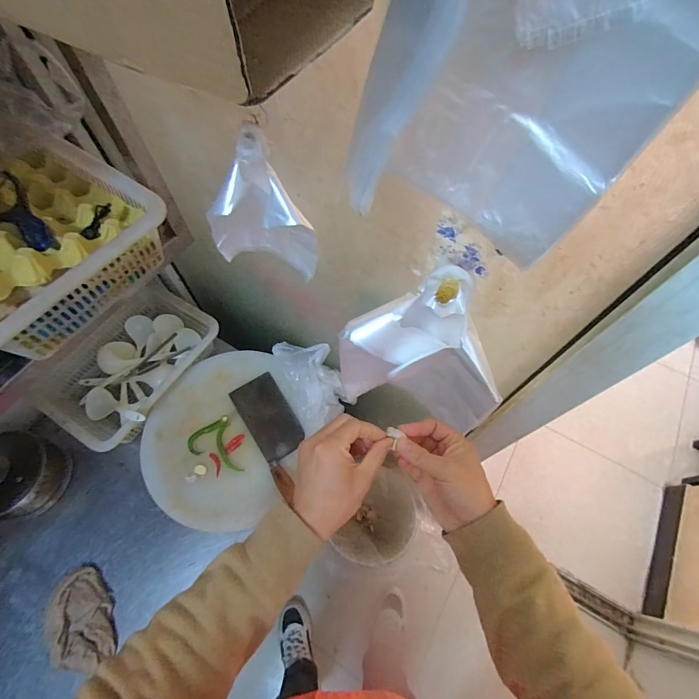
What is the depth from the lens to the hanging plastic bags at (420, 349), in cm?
51.5
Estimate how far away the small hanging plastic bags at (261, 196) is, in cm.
47.5
